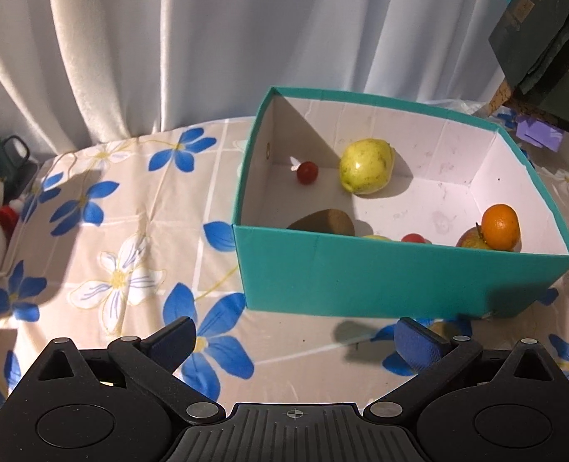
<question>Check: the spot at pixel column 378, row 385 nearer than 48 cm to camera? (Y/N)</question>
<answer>Y</answer>
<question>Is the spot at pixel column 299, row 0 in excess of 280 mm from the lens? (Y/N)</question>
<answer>Y</answer>
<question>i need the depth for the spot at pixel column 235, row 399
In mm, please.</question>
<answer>The spot at pixel column 235, row 399 sits about 212 mm away.</answer>
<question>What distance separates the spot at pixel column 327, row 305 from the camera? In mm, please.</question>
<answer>243 mm.</answer>
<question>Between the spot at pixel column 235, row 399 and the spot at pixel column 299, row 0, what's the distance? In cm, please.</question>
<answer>~48.4 cm</answer>
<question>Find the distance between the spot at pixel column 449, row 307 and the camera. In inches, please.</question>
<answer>Maybe 9.3 in.</answer>
